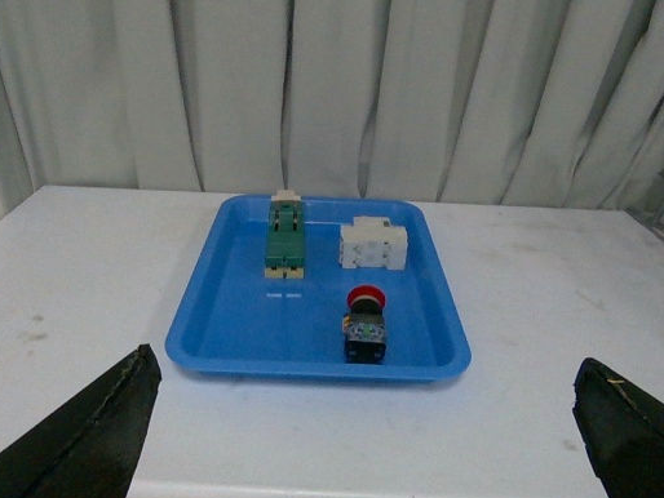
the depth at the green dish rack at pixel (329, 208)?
no green dish rack visible
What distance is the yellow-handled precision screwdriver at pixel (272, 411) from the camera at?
not in frame
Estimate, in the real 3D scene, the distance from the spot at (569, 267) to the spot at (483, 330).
184 millimetres
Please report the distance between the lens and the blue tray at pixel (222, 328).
509 millimetres
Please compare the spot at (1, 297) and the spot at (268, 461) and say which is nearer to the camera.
the spot at (268, 461)
